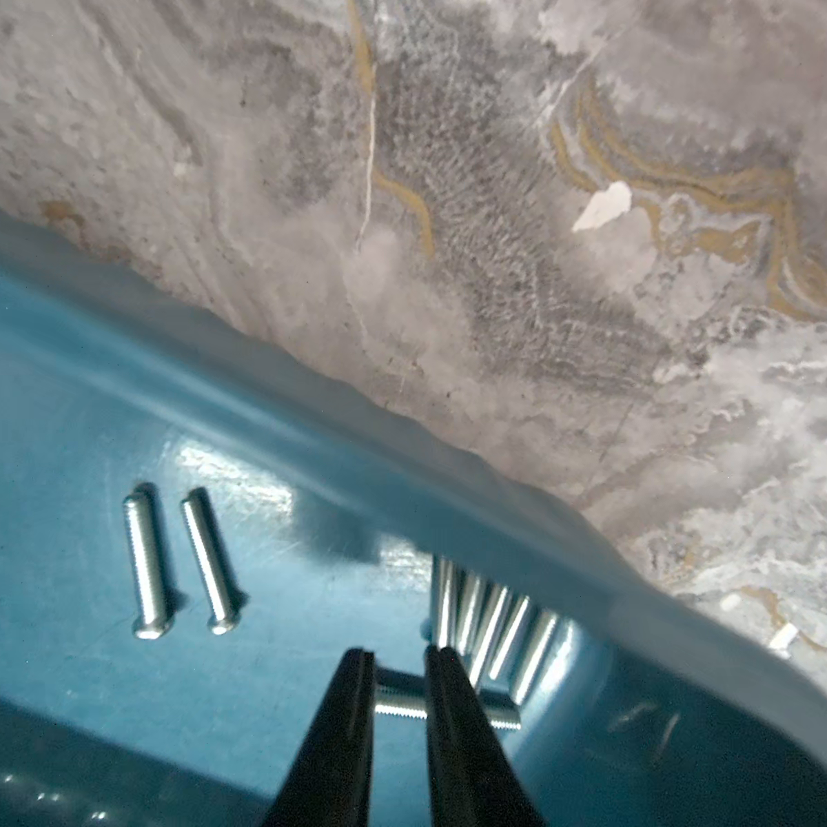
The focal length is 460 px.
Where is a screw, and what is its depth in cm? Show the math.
Location: (198, 504)
Endpoints: (194, 491), (226, 632)
Span in the image = √((226 - 194)² + (632 - 491)²) = 145 px
Physical span ≈ 3.6 cm
Depth = focal length × physical span / span in the image = 460 × 3.6 / 145 = 11.4 cm
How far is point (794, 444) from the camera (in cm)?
11.3
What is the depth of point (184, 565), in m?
0.117
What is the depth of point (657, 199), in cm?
9.8
